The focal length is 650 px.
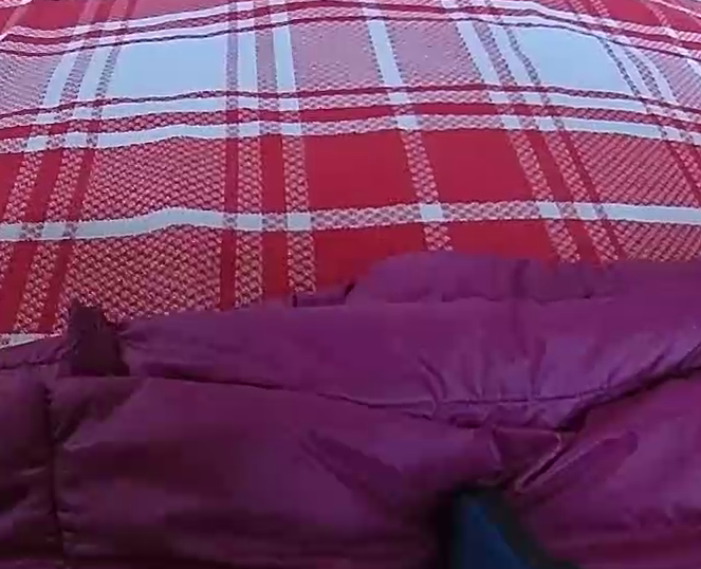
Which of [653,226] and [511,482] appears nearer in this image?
[511,482]

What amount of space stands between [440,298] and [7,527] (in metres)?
0.09

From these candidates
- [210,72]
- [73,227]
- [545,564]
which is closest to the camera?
[545,564]

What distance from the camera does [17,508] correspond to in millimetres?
94

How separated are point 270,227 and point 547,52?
15.3 cm

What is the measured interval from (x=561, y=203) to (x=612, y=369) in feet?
0.27

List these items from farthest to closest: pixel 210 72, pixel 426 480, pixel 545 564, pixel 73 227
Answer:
pixel 210 72, pixel 73 227, pixel 426 480, pixel 545 564

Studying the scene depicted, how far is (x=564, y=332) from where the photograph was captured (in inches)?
4.99

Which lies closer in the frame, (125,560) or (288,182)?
(125,560)

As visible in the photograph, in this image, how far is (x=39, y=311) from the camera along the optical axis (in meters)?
0.15

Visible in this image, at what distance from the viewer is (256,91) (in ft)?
0.72

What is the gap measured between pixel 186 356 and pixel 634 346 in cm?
9.0

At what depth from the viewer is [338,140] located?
8.03 inches

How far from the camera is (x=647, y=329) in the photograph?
0.13 metres

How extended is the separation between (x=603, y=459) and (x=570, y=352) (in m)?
0.02

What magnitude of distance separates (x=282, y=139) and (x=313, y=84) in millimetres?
34

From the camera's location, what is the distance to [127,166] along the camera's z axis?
190mm

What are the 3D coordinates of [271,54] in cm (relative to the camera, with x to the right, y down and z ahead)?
(-2.7, -8.7, 23.5)

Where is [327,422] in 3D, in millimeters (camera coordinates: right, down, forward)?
(-3, 23, 108)

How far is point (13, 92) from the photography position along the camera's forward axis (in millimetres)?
212

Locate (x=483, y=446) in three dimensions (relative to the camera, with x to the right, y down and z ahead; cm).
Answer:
(2.5, 2.8, 11.3)

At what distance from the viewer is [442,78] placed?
23.1 centimetres

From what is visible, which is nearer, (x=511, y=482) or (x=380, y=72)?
(x=511, y=482)
